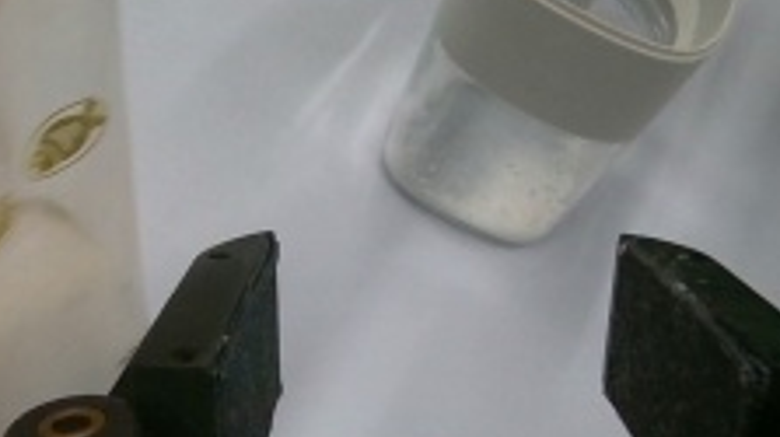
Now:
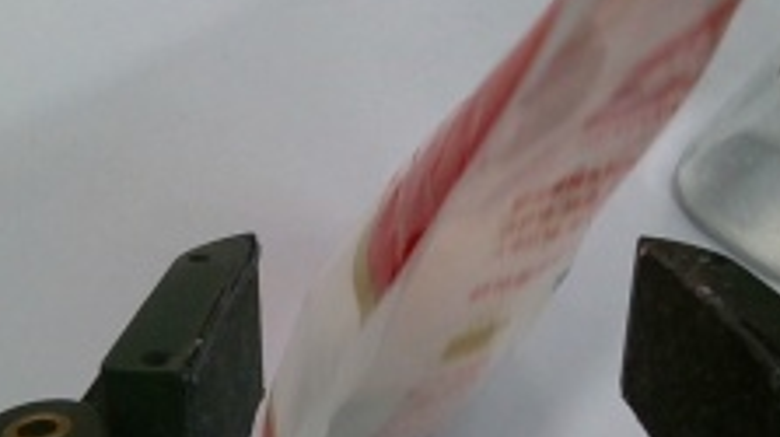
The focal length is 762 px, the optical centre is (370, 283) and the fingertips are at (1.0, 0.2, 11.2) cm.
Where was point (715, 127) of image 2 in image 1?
[407, 97]
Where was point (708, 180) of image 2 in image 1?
[415, 150]
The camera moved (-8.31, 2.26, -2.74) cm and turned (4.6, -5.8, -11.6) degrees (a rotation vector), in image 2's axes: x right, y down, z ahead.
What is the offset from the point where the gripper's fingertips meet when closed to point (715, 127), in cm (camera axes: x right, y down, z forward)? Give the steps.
Match in image 1: (407, 97)
Lens distortion: small
With the camera's turn undone = (407, 97) rotated by (-4.6, 5.8, 11.6) degrees = (514, 177)
Shift in x = 514 − 715 = -201 px
Pixels from centre = 514 − 370 = 144 px
Depth = (focal length × move right − pixels from centre × move ahead) ÷ shift = (762 × (-8.31) − 144 × (-2.74)) ÷ (-201) = (-6332.22 − (-394.56)) ÷ (-201) = -5937.66 ÷ (-201) = 29.5 cm
Right of the camera = (x − centre x) × depth ÷ focal length = (715 − 370) × 29.5 ÷ 762 = 13.4 cm
Down from the camera = (y − centre y) × depth ÷ focal length = (127 − 283) × 29.5 ÷ 762 = -6.0 cm
From the fingertips = (right, down, depth) − fingertips = (13.4, -6.0, 29.5) − (1.0, 0.2, 11.2) = (12.4, -6.2, 18.3) cm
Is that point where the fingertips would close? no
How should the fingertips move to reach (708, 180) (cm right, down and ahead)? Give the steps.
Match in image 1: (415, 150)
Lens distortion: small
With the camera's turn undone = (415, 150) rotated by (-4.6, 5.8, 11.6) degrees = (512, 230)
Shift in x = 512 − 708 = -196 px
Pixels from centre = 512 − 370 = 142 px
Depth = (focal length × move right − pixels from centre × move ahead) ÷ shift = (762 × (-8.31) − 142 × (-2.74)) ÷ (-196) = (-6332.22 − (-389.08)) ÷ (-196) = -5943.14 ÷ (-196) = 30.3 cm
Right of the camera = (x − centre x) × depth ÷ focal length = (708 − 370) × 30.3 ÷ 762 = 13.4 cm
Down from the camera = (y − centre y) × depth ÷ focal length = (180 − 283) × 30.3 ÷ 762 = -4.1 cm
From the fingertips = (right, down, depth) − fingertips = (13.4, -4.1, 30.3) − (1.0, 0.2, 11.2) = (12.4, -4.3, 19.1) cm
Is that point where the fingertips would close? no
